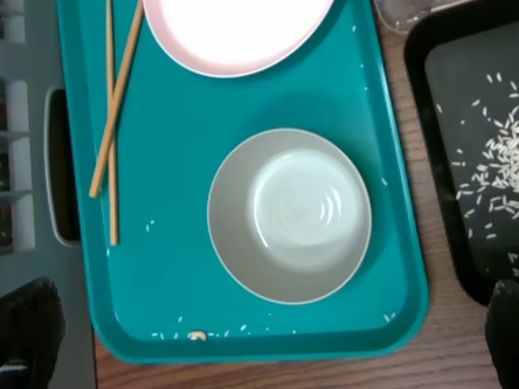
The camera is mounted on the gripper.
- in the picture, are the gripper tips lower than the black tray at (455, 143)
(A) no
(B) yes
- B
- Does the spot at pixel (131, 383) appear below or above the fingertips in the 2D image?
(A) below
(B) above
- A
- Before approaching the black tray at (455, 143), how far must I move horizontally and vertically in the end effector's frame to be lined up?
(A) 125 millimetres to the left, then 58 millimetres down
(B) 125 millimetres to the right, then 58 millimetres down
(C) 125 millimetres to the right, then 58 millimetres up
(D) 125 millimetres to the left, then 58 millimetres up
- B
